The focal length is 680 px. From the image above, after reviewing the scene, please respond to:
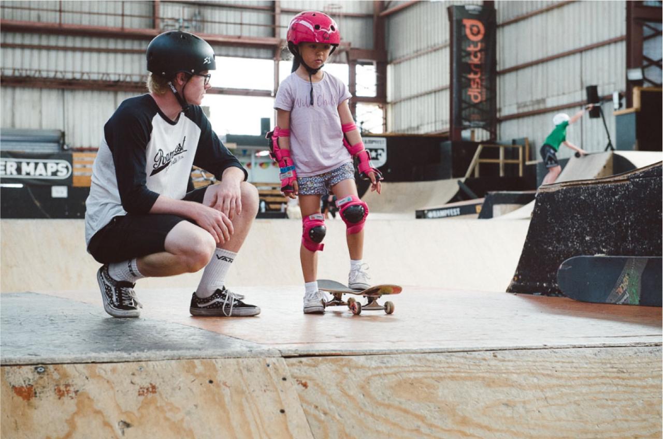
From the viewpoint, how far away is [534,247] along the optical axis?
4.13 meters

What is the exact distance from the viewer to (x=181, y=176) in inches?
106

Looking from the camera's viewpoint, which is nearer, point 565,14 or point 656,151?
point 656,151

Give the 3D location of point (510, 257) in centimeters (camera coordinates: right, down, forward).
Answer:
(171, 36, 656)

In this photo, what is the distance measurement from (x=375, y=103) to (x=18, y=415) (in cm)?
2583

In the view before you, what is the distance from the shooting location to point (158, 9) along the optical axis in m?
24.8

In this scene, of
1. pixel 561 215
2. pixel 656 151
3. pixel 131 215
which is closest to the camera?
pixel 131 215

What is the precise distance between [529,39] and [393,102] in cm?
698

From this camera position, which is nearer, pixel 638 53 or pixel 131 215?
pixel 131 215

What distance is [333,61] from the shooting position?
26.6 meters

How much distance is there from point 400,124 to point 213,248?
24.7m

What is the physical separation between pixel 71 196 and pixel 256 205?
14460 mm

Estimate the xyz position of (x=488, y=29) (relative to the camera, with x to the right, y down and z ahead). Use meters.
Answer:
(4.83, -5.86, 21.12)

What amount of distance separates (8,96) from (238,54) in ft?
26.5

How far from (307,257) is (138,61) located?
917 inches

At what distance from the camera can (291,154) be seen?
10.9 ft

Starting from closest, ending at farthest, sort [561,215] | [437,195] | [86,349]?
[86,349]
[561,215]
[437,195]

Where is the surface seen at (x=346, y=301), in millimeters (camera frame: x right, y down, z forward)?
(78, 419, 3494)

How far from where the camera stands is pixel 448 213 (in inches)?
551

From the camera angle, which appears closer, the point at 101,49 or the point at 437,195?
the point at 437,195

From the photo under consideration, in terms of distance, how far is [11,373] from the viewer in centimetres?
148

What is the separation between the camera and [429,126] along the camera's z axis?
24812mm

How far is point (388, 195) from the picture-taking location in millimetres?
20453
